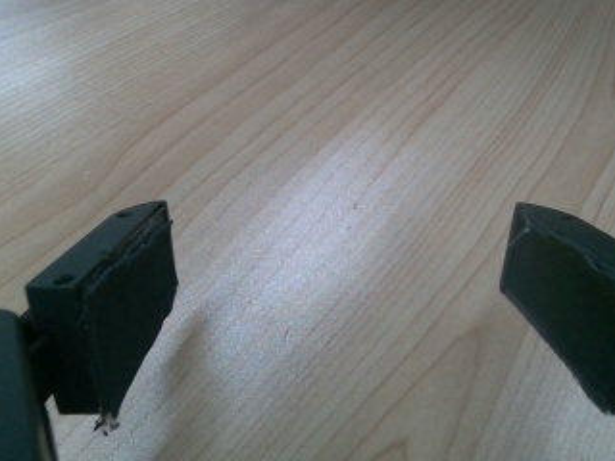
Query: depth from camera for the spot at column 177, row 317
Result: About 12.2cm.
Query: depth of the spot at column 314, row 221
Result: About 14.1cm from the camera.
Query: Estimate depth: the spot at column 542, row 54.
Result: I'd estimate 19.6cm.
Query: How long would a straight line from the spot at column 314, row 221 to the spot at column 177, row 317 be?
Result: The distance is about 5.3cm.
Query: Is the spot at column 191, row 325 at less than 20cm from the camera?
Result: Yes
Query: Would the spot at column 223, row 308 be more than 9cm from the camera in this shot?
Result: Yes
